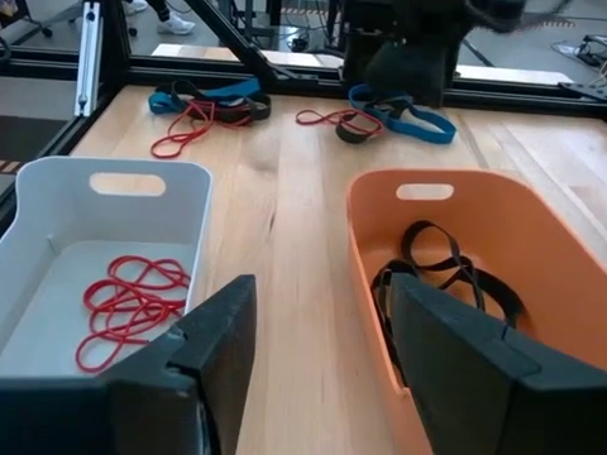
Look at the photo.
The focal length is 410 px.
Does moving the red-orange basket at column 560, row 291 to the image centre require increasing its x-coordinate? No.
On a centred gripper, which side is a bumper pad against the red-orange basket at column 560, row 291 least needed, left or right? Left.
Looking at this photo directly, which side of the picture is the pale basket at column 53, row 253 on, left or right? Left.
